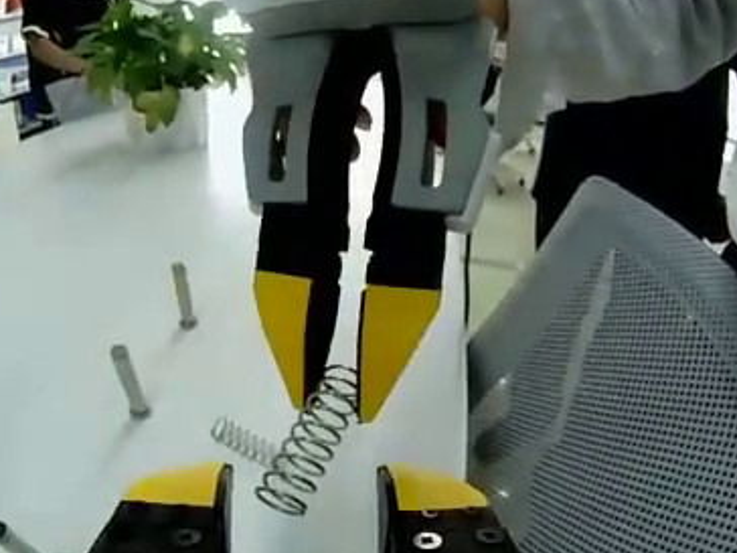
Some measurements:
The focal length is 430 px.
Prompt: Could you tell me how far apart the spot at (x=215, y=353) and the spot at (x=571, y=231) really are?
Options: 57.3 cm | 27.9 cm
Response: 27.9 cm

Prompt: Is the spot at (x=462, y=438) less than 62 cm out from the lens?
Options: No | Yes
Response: Yes

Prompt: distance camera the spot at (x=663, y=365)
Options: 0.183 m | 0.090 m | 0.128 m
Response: 0.183 m

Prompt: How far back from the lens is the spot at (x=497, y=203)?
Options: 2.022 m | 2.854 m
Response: 2.854 m

